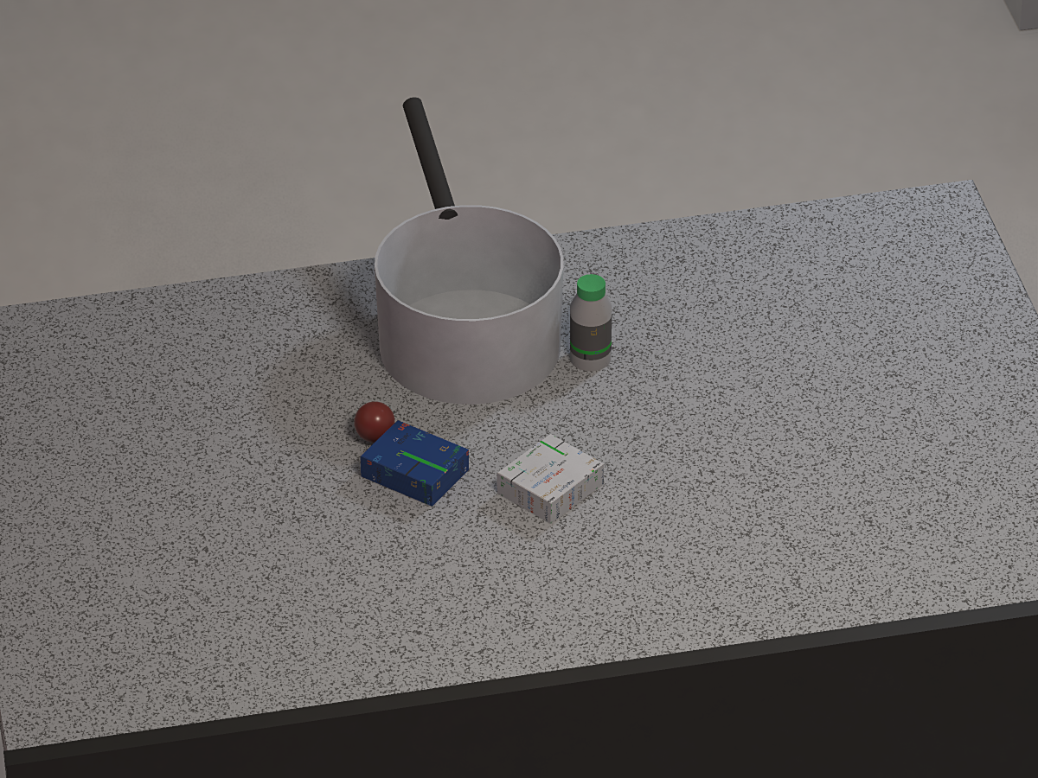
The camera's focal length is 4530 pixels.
Please give distance of the spot at pixel (507, 355) from the ball at pixel (373, 420).
0.16 m

In this picture, how far from the camera is the bottle at pixel (591, 325)?
4.79 m

What's the z-distance of the box at pixel (550, 478) from the camera?
4.65 m

The ball at pixel (373, 420): less than 10 m from camera?
yep

